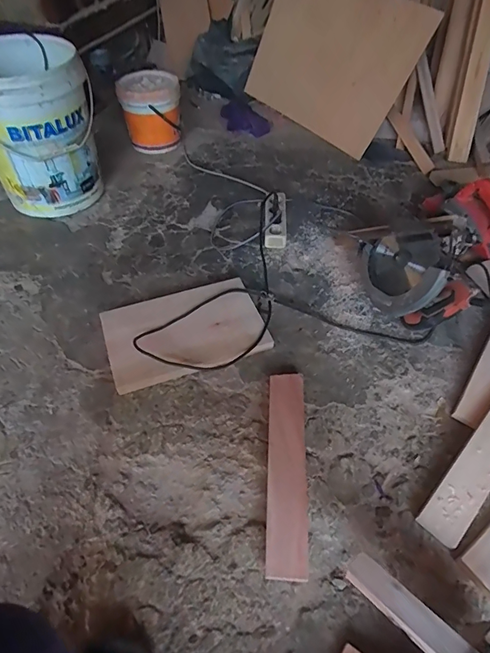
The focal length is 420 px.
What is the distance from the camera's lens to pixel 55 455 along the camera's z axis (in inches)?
29.87

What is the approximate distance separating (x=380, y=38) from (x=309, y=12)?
30.8 centimetres

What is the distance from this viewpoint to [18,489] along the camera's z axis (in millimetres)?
722

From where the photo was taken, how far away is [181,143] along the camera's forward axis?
146.3 centimetres

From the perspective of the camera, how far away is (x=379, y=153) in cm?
142.3

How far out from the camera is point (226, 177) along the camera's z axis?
1320 mm

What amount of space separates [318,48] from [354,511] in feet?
4.98

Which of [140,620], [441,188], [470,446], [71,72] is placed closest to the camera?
[140,620]

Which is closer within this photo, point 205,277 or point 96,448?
point 96,448

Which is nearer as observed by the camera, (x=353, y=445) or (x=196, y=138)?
(x=353, y=445)

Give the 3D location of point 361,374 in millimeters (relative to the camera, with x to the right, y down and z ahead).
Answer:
(240, 99, 869)

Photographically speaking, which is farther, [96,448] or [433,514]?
[96,448]

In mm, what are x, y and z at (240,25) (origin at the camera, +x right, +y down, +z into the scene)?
(-19, -1240, 1742)

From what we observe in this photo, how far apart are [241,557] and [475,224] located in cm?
95.2

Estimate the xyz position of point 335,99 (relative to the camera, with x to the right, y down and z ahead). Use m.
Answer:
(0.314, -0.785, 1.459)

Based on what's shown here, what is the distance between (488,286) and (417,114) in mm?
814

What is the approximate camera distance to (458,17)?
53.01 inches

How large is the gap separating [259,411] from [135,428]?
23.6cm

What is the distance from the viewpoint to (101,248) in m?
1.11

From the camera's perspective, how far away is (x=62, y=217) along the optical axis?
1188 millimetres

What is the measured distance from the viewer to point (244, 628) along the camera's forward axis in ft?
1.99

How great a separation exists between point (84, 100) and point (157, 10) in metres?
1.07

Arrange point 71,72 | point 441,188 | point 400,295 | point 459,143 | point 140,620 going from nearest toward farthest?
point 140,620 → point 400,295 → point 71,72 → point 441,188 → point 459,143
